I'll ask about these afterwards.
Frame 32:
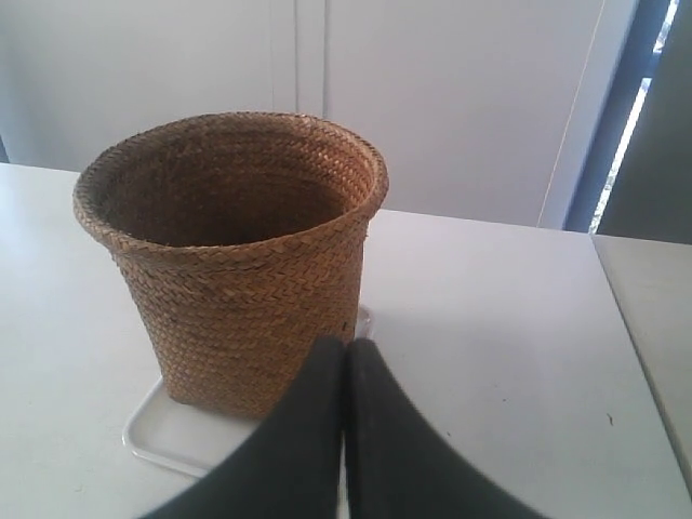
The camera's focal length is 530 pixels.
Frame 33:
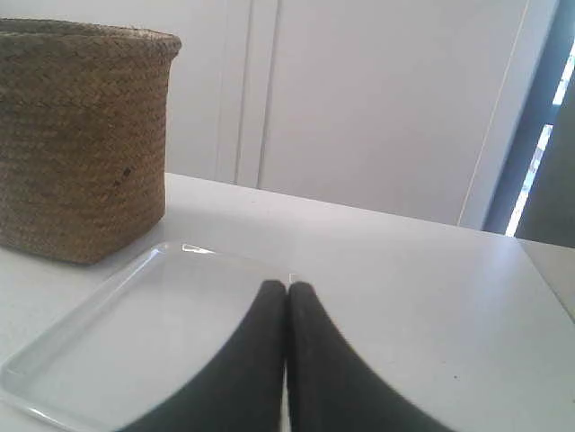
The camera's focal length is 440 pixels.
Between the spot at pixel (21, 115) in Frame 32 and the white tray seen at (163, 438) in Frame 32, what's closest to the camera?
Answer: the white tray seen at (163, 438) in Frame 32
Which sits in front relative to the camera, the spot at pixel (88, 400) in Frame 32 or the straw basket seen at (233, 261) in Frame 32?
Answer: the straw basket seen at (233, 261) in Frame 32
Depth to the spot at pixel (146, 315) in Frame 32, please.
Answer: 18 inches
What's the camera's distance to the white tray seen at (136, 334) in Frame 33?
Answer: 16 inches
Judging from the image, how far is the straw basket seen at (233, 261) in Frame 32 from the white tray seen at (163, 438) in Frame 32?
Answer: 10 inches
